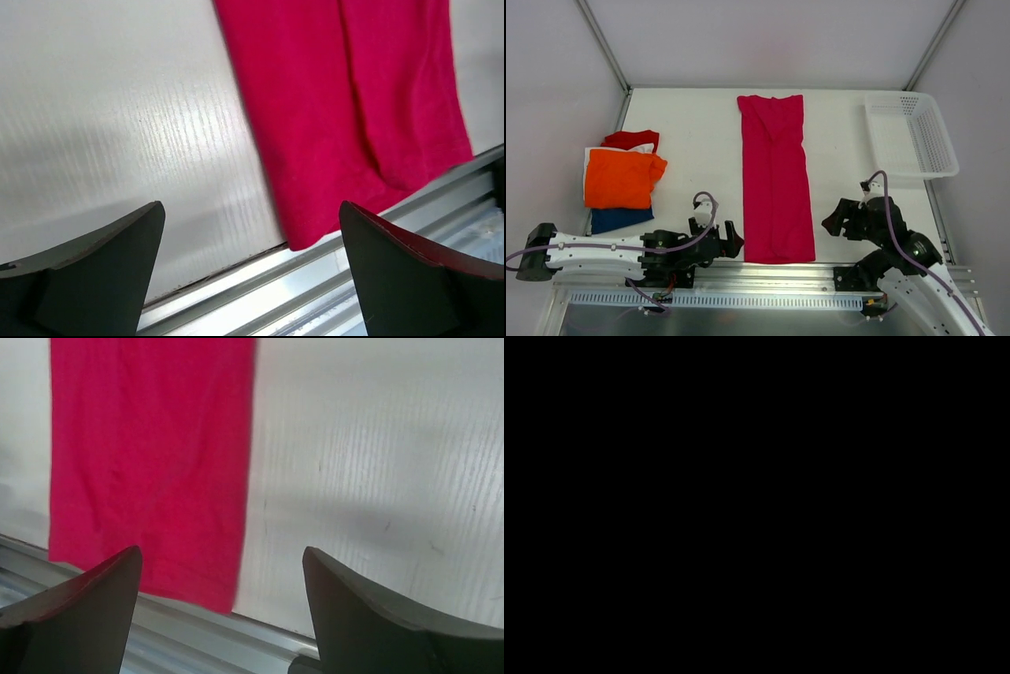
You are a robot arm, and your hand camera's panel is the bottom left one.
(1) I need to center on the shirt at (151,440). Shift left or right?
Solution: I'm going with left.
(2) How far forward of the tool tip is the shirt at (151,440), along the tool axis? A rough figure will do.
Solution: Approximately 15cm.
